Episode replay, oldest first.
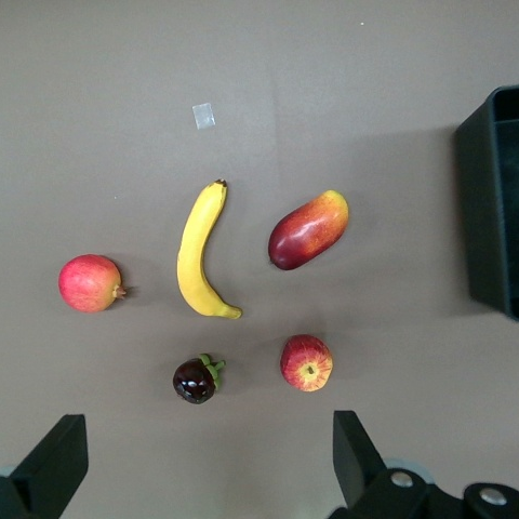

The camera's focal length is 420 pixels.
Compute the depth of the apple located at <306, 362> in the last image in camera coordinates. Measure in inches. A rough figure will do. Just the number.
21
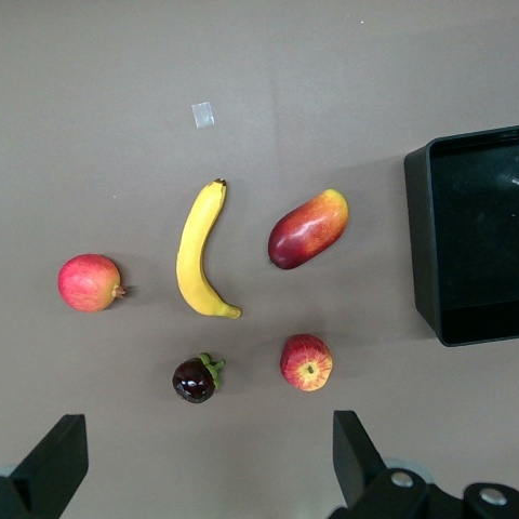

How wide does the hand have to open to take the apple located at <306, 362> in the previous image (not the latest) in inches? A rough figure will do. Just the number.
3
